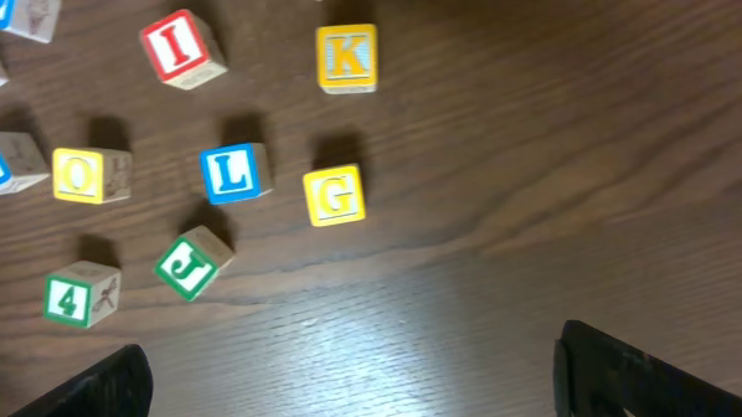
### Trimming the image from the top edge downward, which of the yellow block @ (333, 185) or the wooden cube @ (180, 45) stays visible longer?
the yellow block

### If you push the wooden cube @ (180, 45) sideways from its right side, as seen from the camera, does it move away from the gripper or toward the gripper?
away from the gripper

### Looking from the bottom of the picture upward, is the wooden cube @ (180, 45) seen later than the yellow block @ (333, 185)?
yes

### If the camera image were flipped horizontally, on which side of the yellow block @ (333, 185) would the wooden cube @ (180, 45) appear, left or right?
right

